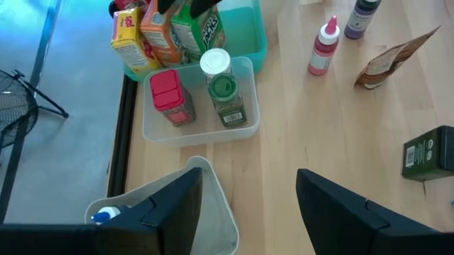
> If you scatter-plot the objects' pixel coordinates on matplotlib's default y-up axes without inverting them, which of the red-capped jar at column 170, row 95 or the purple bottle at column 352, row 30 is plotted lower?
the purple bottle
> Suppose the picture is reflected across a vertical line. Would the red-capped jar then sit to the left or right of the purple bottle at column 352, row 30?
right
> Sliding the red-capped jar straight sideways in the image until it meets the purple bottle at column 352, row 30, which direction would it travel: left or right?
right
> Were the photo printed and hung upside down on a wall, which of the purple bottle at column 352, row 30 or the red-capped jar would be seen nearer the floor?
the purple bottle
